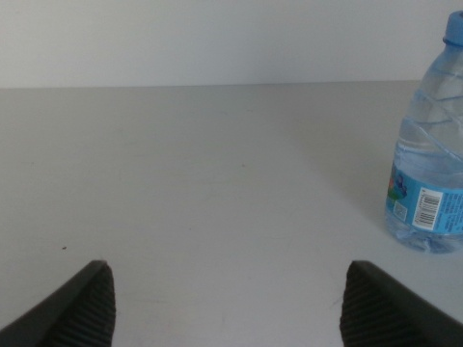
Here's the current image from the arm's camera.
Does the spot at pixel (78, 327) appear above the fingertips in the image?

no

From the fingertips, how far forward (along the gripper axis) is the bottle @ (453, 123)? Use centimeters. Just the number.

16.9

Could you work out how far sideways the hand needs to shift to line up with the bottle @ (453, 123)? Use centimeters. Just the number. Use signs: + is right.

14.8

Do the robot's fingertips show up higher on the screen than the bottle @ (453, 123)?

no

